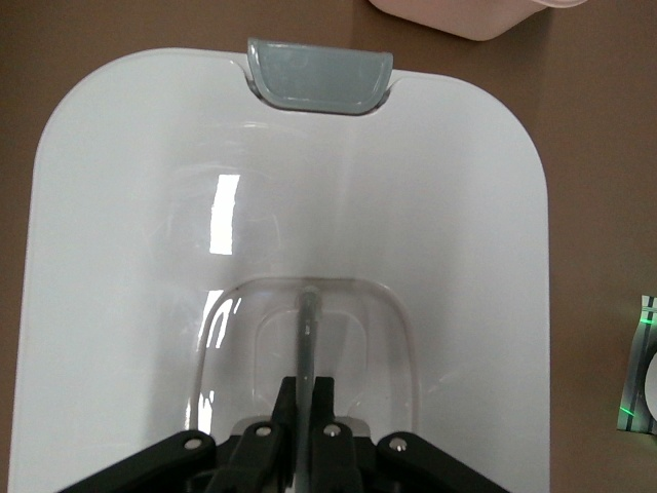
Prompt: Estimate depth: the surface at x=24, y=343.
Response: About 152 mm

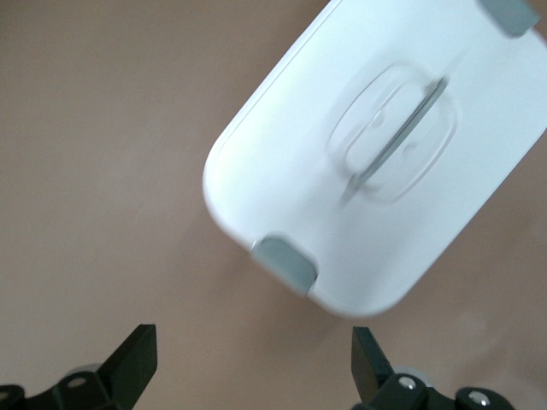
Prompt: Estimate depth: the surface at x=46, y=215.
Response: About 402 mm

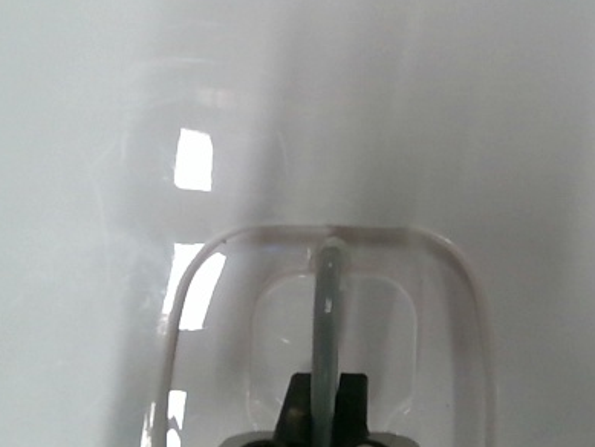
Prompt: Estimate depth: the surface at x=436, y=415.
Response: About 185 mm

